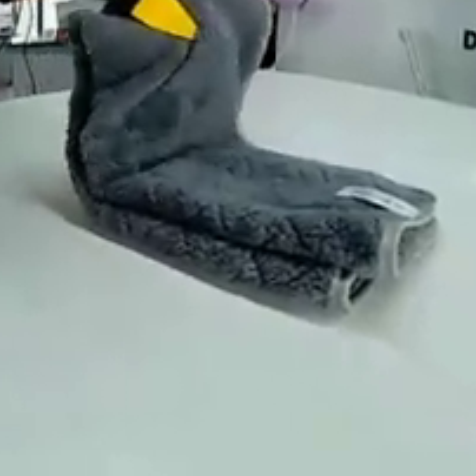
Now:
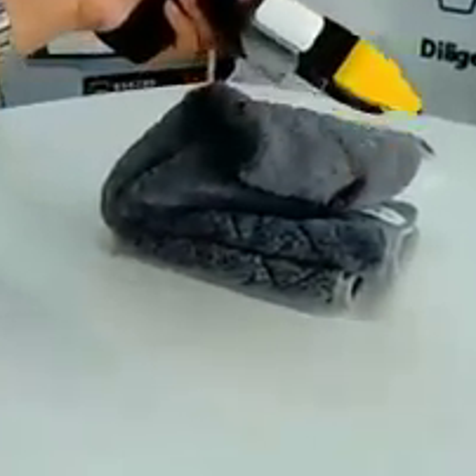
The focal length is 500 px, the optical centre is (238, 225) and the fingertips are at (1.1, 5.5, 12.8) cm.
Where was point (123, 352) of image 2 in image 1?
[115, 345]
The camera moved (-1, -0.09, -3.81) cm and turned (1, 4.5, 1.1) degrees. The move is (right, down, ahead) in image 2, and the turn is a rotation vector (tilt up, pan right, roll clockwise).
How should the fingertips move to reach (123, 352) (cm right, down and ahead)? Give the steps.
Same point in image 1: (115, 345)
Lens distortion: small
Corrected for the turn = (115, 345) rotated by (-1, -4.5, -1.1) degrees = (74, 360)
Shift in x = 74 − 123 = -49 px
Pixels from centre = 74 − 238 = -164 px
Depth = (focal length × move right − pixels from centre × move ahead) ÷ shift = (500 × (-1) − (-164) × (-3.81)) ÷ (-49) = (-500 − 624.84) ÷ (-49) = -1124.84 ÷ (-49) = 23.0 cm
Right of the camera ≈ -5.5 cm
Down from the camera ≈ 6.1 cm
Offset = (right, down, depth) − fingertips = (-5.5, 6.1, 23.0) − (1.1, 5.5, 12.8) = (-6.6, 0.6, 10.2) cm
Would the fingertips close on that exact spot? no
